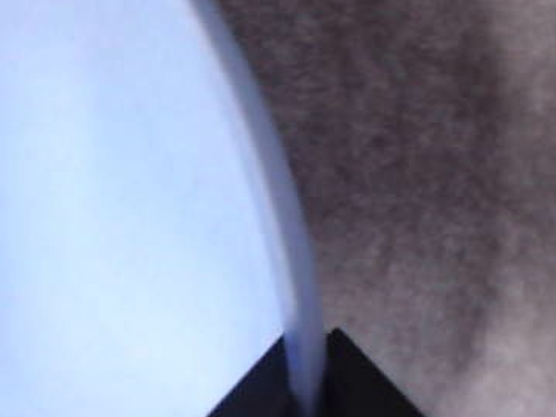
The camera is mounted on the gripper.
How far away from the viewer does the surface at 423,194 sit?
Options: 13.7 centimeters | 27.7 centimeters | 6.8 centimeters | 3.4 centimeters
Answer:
13.7 centimeters
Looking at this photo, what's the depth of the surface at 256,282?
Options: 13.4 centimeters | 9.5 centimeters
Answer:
13.4 centimeters
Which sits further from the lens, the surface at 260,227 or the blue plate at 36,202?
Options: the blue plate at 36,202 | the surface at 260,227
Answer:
the blue plate at 36,202
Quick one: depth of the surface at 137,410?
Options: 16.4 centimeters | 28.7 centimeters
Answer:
16.4 centimeters
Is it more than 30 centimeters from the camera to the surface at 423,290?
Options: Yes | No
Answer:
No
